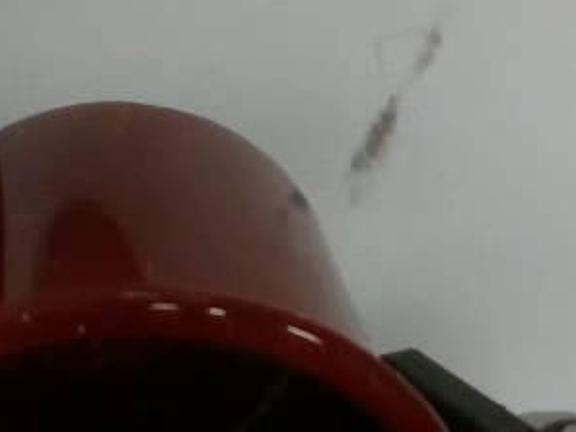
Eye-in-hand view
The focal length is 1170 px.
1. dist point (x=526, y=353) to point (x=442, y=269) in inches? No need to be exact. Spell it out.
one inch
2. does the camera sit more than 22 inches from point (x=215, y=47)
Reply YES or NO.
NO
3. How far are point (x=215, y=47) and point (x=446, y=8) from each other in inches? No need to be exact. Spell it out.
two inches
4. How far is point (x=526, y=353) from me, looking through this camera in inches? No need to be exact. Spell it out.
twelve inches
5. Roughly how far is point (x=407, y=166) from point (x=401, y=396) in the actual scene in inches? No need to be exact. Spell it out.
six inches
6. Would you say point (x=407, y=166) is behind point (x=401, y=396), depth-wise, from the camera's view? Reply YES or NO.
YES
